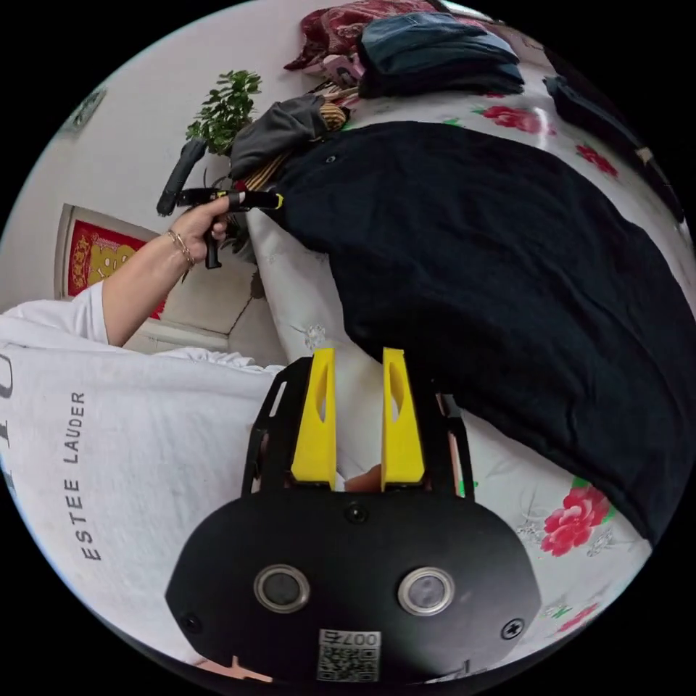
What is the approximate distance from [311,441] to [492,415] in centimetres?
10.8

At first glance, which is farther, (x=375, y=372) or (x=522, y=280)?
(x=375, y=372)

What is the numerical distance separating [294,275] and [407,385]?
0.675 feet

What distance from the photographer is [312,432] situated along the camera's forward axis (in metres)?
0.072

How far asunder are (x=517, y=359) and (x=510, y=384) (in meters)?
0.015

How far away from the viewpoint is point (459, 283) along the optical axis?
4.75 inches

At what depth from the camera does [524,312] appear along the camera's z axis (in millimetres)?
95

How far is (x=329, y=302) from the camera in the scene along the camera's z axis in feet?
0.654

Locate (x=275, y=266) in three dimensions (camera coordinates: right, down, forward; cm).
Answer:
(-10.5, -12.6, 26.1)

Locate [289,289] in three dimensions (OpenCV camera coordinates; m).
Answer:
(-0.074, -0.081, 0.237)

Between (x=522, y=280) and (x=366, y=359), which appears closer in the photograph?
(x=522, y=280)

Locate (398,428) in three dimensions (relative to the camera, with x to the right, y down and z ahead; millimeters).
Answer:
(18, 27, 73)

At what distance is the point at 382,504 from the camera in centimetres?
4.5

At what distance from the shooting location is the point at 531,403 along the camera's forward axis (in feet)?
0.285

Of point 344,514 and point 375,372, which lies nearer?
point 344,514

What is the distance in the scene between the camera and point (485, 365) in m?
0.105

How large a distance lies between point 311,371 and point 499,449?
133mm

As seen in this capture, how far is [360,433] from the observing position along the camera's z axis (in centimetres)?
16.7

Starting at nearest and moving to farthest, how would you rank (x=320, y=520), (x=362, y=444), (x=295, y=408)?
(x=320, y=520), (x=295, y=408), (x=362, y=444)

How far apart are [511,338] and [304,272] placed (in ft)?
0.704

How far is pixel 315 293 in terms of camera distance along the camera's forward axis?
0.212 m

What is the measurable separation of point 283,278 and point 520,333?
0.833 ft

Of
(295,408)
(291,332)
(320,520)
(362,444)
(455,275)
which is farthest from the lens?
(291,332)
